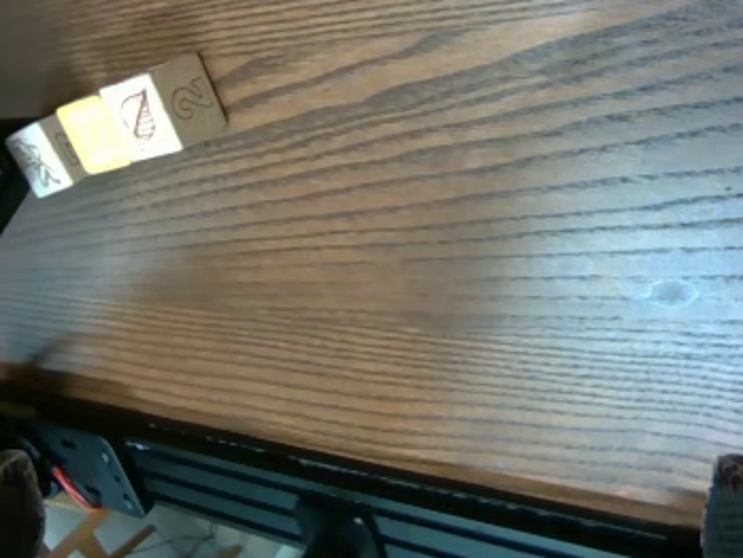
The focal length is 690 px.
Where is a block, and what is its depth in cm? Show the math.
Location: (41, 143)
Edges: (29, 127), (64, 188)
Size in the image = √((64 - 29)² + (188 - 127)²) = 70 px
Real size ≈ 2.9 cm
Distance from the camera = focal length · real size / size in the image = 690 · 2.9 / 70 = 28.6 cm
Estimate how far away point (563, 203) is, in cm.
22.9
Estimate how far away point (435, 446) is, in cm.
31.6
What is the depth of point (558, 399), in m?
0.27
